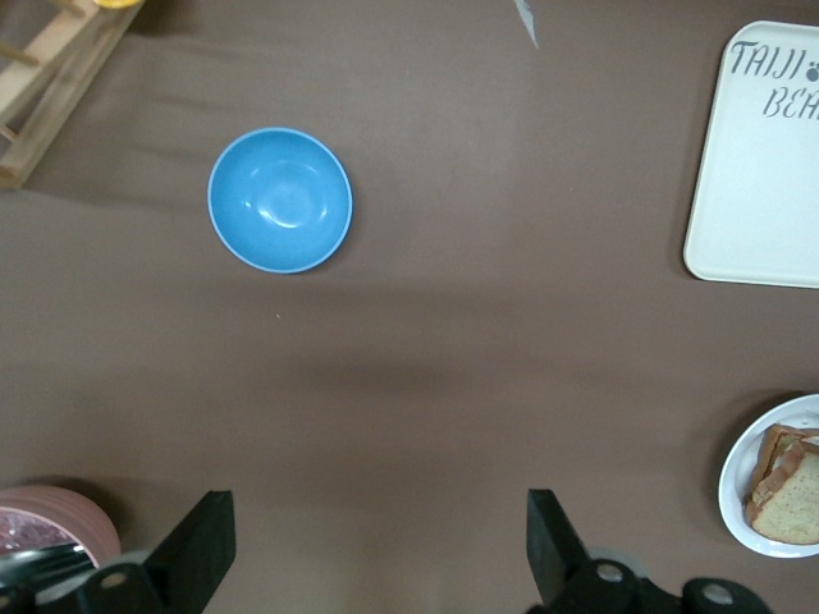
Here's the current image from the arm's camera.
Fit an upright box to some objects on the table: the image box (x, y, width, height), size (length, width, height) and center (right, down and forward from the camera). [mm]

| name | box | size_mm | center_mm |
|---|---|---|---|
| blue bowl | [209, 128, 143, 146] | [133, 132, 45] | [-124, -104, 494] |

